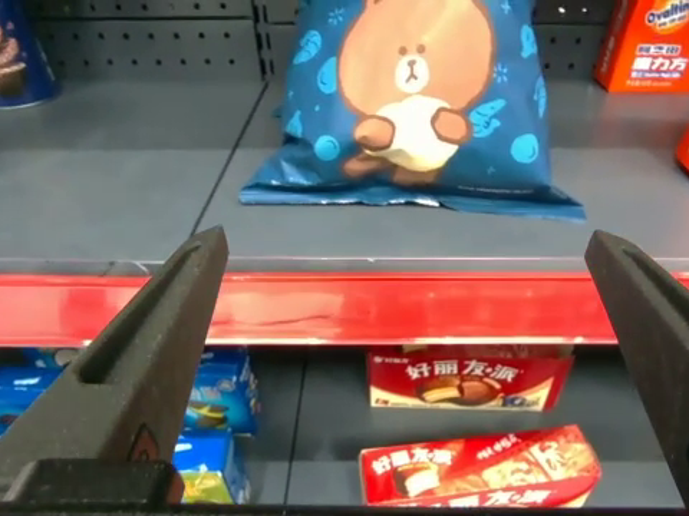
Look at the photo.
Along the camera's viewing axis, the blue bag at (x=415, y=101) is 283 mm out.
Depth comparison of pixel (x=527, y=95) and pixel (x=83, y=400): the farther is pixel (x=527, y=95).
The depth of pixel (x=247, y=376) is 604 mm.
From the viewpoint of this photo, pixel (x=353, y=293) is 267 mm away.
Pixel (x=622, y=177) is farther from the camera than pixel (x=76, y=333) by 48 mm.
